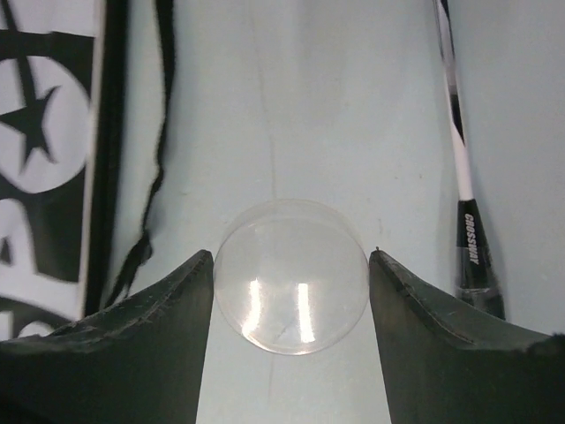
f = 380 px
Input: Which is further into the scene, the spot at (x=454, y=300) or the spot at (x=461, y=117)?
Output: spot at (x=461, y=117)
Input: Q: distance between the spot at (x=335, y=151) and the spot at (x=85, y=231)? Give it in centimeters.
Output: 17.7
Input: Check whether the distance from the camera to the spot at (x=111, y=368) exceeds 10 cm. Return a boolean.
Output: False
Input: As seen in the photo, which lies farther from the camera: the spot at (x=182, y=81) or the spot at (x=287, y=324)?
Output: spot at (x=182, y=81)
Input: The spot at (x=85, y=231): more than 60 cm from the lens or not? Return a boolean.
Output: False
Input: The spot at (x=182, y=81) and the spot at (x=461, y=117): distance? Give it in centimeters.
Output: 17.2
